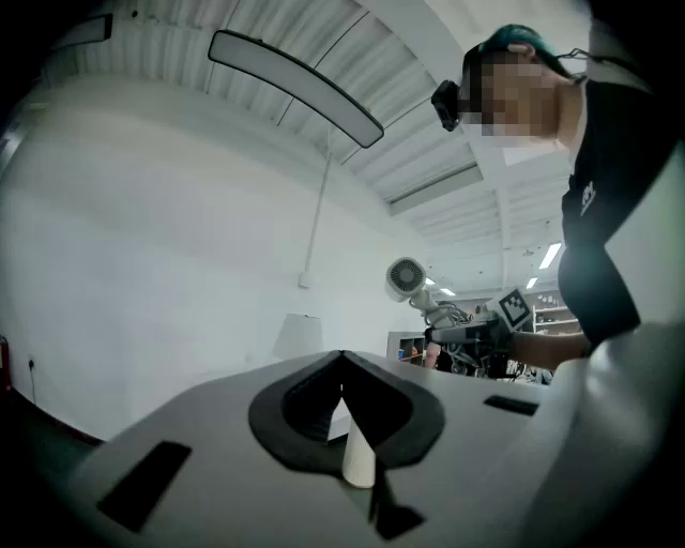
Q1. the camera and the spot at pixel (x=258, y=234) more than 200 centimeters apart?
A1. No

